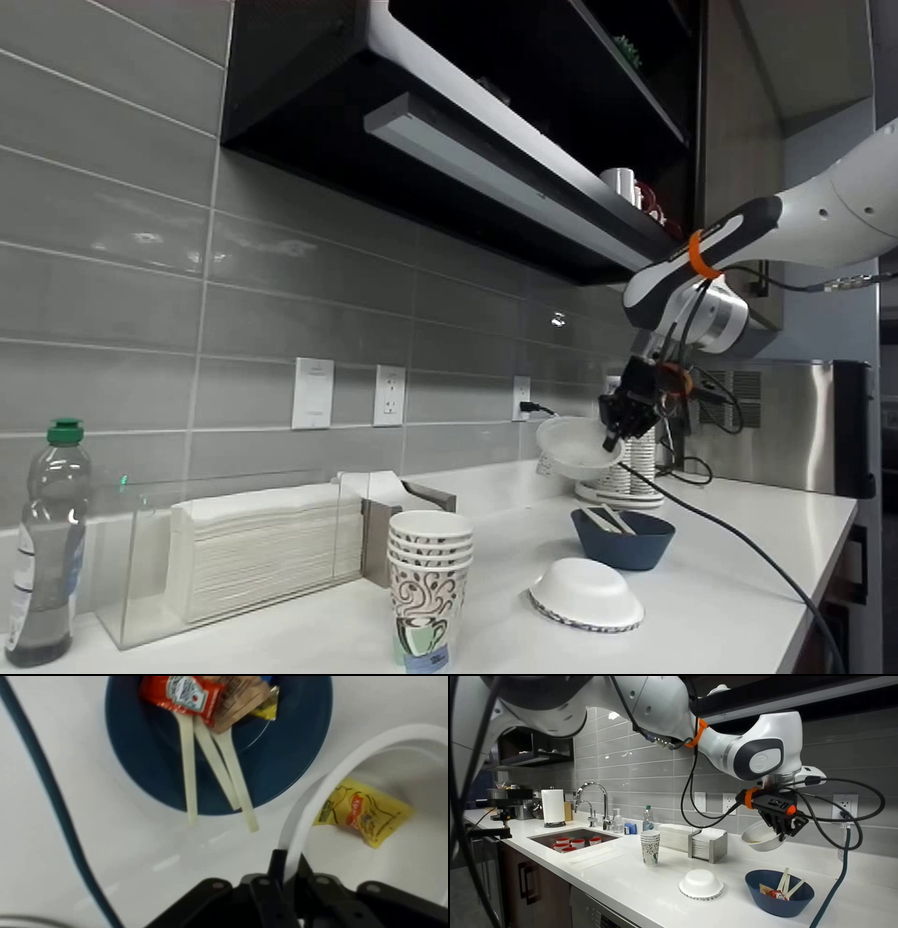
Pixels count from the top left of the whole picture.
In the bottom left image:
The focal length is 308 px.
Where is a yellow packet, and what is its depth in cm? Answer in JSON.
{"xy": [363, 812], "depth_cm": 20.5}
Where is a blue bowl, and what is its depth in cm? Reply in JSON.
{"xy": [290, 764], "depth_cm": 29.1}
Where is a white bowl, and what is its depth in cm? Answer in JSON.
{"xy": [420, 865], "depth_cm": 20.6}
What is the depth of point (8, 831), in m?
0.356
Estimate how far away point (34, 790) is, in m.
0.327
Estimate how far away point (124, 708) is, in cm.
24.4
